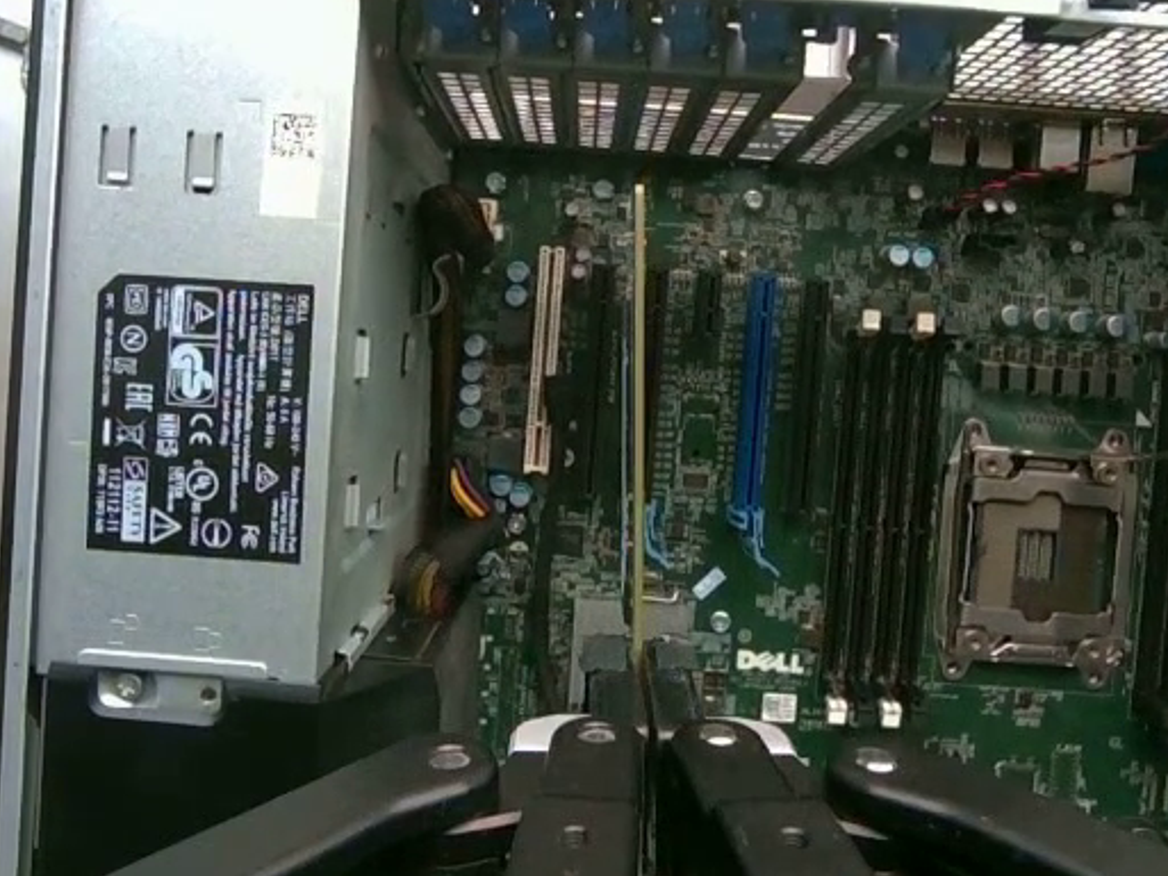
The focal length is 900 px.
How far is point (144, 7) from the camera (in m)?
0.202
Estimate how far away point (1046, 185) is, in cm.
34.3
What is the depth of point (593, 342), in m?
0.342
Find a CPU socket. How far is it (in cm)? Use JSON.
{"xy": [1037, 556], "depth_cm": 34.6}
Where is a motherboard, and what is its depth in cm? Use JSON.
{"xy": [934, 517], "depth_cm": 34.8}
